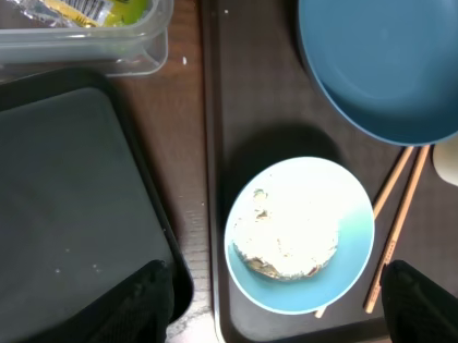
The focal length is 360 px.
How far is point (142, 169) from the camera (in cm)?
26.8
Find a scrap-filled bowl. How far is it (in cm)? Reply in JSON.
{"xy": [305, 193], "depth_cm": 29.8}
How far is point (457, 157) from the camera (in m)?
0.313
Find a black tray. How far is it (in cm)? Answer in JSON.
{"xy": [70, 94], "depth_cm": 25.1}
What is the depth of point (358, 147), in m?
0.325
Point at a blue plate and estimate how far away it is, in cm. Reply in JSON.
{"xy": [405, 16], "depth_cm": 33.0}
